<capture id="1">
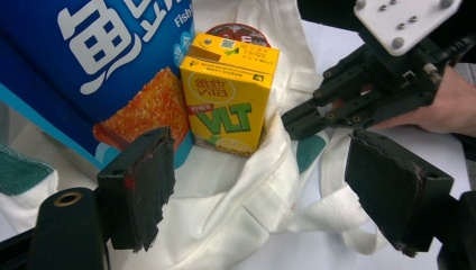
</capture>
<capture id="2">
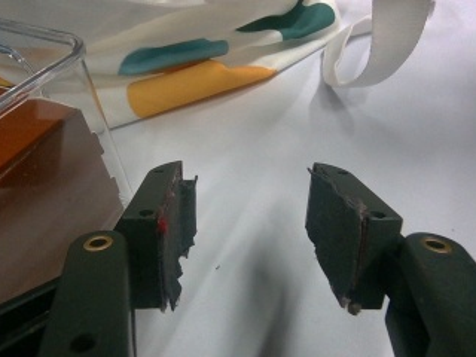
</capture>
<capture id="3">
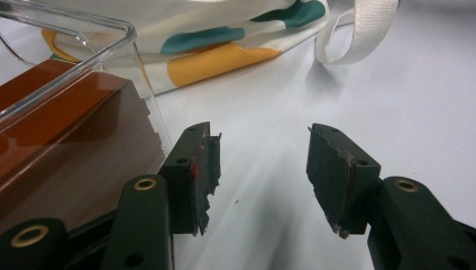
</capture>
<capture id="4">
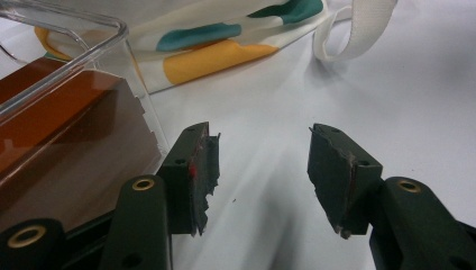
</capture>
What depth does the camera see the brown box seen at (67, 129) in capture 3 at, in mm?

I'd estimate 81 millimeters.

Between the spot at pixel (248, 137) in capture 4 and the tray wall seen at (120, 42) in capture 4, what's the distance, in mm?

It's about 91 millimeters.

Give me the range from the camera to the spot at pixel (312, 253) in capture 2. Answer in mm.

The spot at pixel (312, 253) in capture 2 sits about 132 millimeters away.

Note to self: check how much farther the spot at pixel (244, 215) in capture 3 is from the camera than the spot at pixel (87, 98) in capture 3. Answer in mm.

That's about 32 millimeters.

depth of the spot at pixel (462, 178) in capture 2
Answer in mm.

159 millimeters or so.

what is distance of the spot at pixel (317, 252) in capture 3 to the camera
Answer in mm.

I'd say 109 millimeters.

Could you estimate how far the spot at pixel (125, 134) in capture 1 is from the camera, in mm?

Looks like 160 millimeters.

